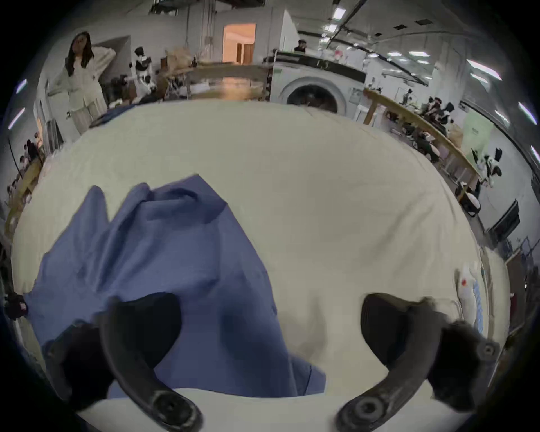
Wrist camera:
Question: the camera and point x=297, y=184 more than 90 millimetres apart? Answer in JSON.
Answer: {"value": true}

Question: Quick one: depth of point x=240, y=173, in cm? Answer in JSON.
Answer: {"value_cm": 21.5}

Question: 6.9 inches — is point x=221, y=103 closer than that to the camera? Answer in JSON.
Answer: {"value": false}

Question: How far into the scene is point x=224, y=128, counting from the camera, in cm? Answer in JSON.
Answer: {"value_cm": 30.0}

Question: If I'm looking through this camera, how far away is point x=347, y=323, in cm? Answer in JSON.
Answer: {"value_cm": 11.7}

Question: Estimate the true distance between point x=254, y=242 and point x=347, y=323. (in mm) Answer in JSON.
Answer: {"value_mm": 123}

